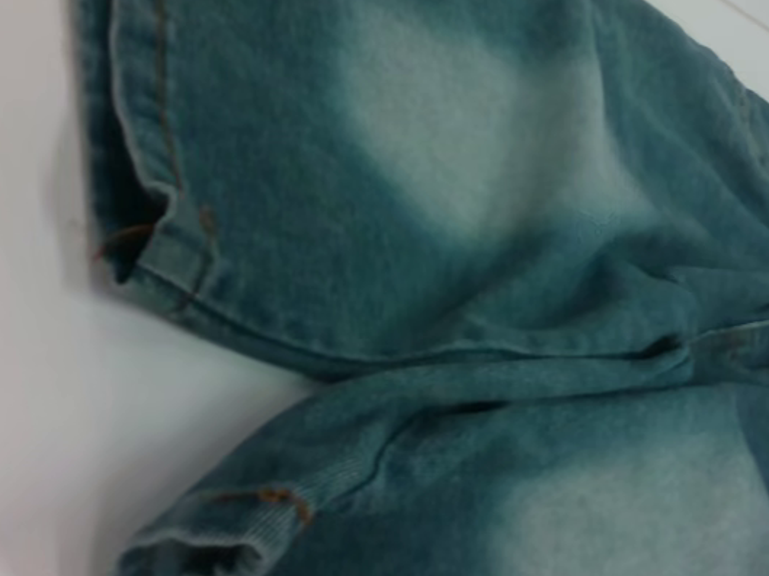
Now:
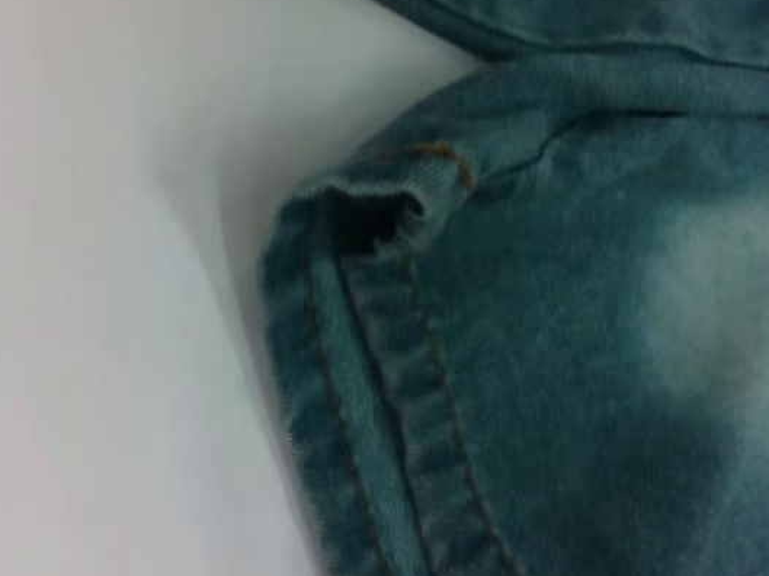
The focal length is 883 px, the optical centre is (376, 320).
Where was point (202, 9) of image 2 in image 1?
[49, 366]
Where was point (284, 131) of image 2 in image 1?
[126, 470]
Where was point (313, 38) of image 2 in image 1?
[157, 378]
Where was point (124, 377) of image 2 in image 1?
out of view
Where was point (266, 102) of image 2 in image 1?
[109, 444]
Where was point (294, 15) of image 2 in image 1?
[139, 360]
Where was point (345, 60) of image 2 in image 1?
[188, 394]
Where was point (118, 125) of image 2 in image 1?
out of view
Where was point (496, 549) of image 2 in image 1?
out of view
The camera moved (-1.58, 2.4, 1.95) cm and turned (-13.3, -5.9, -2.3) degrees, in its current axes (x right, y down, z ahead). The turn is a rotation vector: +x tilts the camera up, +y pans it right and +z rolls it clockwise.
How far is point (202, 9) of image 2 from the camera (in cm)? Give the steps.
Match in image 1: (49, 366)
Lens distortion: small
Without the rotation = (49, 366) rotated by (13.3, 5.9, 2.3) degrees = (147, 150)
Parallax in y = 150 − 9 = 141 px
Pixels from centre = 150 − 320 = -170 px
Depth = (focal length × move down − pixels from centre × move ahead) ÷ parallax = (883 × 2.4 − (-170) × 1.95) ÷ 141 = (2119.2 − (-331.5)) ÷ 141 = 2450.7 ÷ 141 = 17.4 cm
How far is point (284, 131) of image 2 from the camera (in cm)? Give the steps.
Match in image 1: (126, 470)
Lens distortion: small
Without the rotation = (126, 470) rotated by (13.3, 5.9, 2.3) degrees = (223, 254)
Parallax in y = 254 − 131 = 123 px
Pixels from centre = 254 − 320 = -66 px
Depth = (focal length × move down − pixels from centre × move ahead) ÷ parallax = (883 × 2.4 − (-66) × 1.95) ÷ 123 = (2119.2 − (-128.7)) ÷ 123 = 2247.9 ÷ 123 = 18.3 cm
